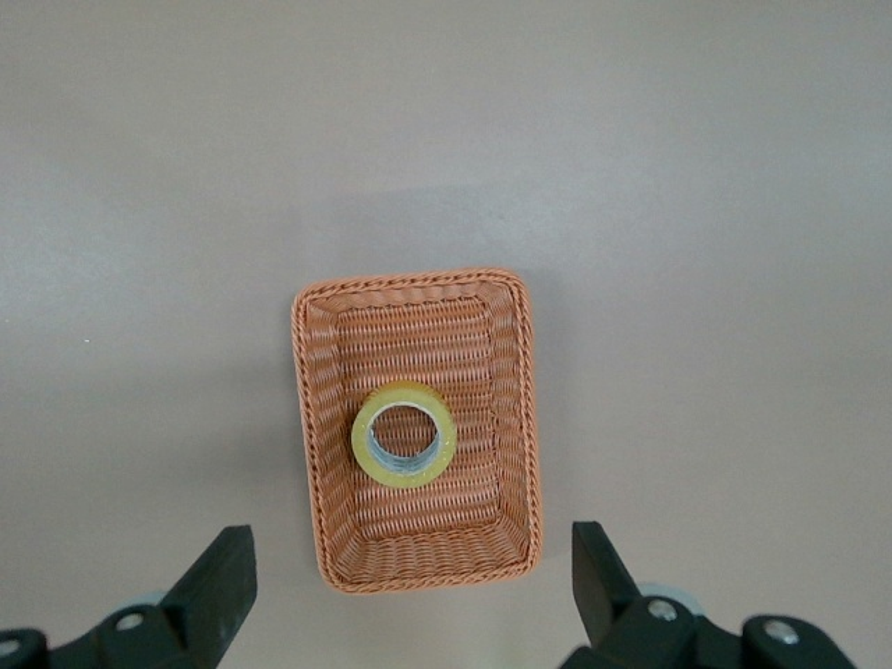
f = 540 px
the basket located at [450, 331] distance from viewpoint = 61.5 centimetres
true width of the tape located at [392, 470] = 11.2 centimetres
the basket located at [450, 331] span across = 24.4 centimetres
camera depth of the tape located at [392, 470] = 59.0 centimetres
